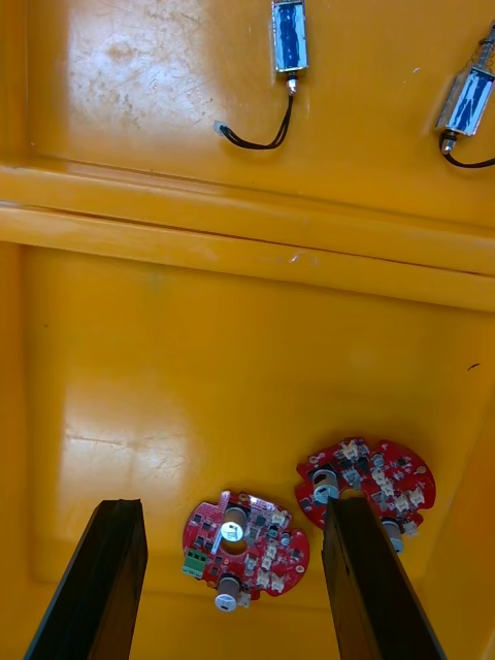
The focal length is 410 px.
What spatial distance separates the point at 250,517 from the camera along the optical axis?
280 millimetres

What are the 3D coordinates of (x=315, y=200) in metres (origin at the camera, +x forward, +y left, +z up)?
(0.224, -0.043, 0.066)

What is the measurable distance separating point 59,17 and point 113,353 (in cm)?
18.1

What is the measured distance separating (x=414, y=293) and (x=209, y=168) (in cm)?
12.4

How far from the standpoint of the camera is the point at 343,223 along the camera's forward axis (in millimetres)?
167

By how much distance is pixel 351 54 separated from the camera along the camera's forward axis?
0.204 meters

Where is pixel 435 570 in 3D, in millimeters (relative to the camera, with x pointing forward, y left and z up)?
(297, -147, -186)

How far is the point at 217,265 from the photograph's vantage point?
17.4 cm

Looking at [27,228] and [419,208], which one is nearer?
[27,228]

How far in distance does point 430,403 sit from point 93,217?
0.757ft

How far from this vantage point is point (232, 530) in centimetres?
26.7

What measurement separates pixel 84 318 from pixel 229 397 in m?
0.103

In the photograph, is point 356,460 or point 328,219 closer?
point 328,219

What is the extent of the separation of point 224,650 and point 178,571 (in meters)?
0.069

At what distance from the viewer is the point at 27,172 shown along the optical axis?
16.0 cm

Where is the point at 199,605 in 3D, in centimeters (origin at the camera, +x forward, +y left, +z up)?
(31.7, 3.0, -22.6)

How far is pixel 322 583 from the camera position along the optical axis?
308mm

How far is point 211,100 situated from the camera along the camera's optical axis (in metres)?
0.211

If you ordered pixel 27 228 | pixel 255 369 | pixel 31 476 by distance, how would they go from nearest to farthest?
pixel 27 228 < pixel 255 369 < pixel 31 476

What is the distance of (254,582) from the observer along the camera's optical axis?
29.3 cm

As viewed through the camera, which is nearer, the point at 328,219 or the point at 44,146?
the point at 328,219

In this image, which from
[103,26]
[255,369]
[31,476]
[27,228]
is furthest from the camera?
[31,476]

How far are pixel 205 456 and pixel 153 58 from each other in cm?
23.9
